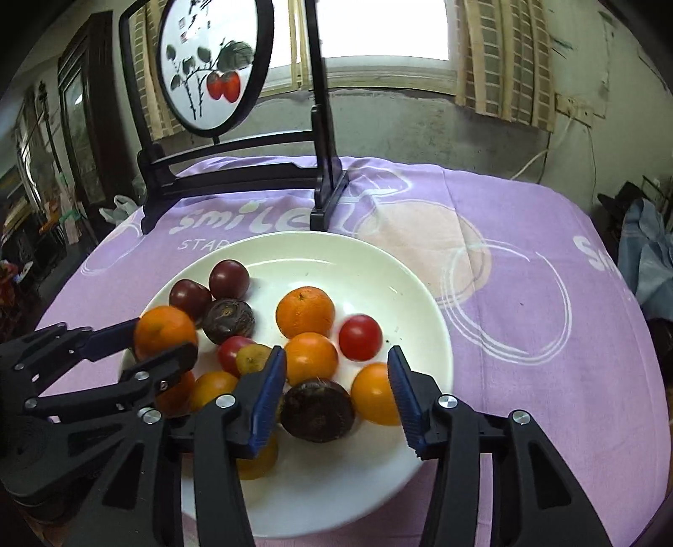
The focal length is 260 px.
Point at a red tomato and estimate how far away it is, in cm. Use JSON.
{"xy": [361, 337], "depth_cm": 17.0}
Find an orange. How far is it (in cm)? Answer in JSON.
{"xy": [307, 308], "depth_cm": 17.9}
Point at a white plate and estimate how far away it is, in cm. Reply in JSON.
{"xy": [319, 487], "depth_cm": 11.9}
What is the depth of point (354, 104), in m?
0.74
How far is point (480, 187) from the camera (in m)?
0.34
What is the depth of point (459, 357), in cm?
17.6
